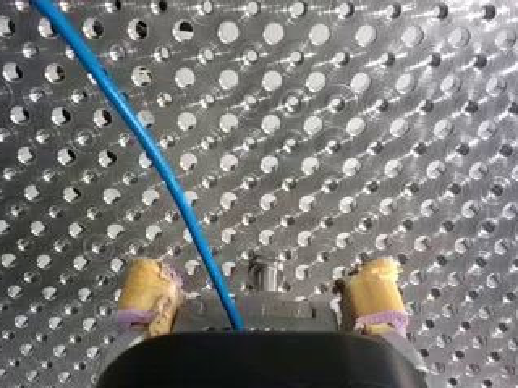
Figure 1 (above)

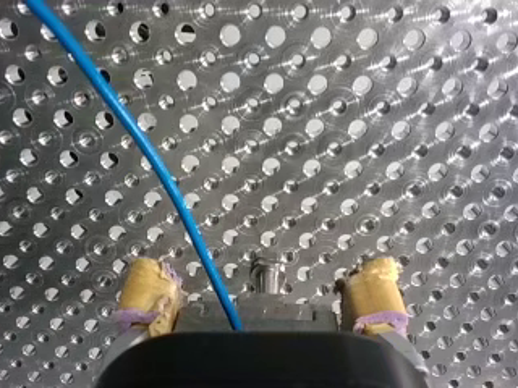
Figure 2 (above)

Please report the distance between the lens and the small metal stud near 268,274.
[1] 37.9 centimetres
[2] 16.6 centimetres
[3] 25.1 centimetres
3
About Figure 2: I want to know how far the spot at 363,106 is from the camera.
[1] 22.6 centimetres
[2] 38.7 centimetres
1
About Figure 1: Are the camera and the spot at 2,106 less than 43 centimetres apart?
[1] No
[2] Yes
2
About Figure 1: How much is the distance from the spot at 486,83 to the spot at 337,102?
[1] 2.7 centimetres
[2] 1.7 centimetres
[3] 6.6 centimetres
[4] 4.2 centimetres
3
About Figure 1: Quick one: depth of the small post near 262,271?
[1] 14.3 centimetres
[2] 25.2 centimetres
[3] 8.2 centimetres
2
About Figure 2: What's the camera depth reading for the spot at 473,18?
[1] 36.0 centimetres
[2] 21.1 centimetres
2
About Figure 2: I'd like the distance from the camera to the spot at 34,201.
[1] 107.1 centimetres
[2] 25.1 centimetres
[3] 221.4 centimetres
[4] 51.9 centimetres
2
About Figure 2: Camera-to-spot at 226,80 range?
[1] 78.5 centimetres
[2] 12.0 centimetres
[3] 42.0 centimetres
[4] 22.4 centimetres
4
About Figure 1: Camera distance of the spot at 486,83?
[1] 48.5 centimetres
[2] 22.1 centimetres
2
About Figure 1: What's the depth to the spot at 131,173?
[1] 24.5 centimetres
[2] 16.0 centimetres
1
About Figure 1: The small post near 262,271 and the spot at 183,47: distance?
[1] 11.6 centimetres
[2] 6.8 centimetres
1
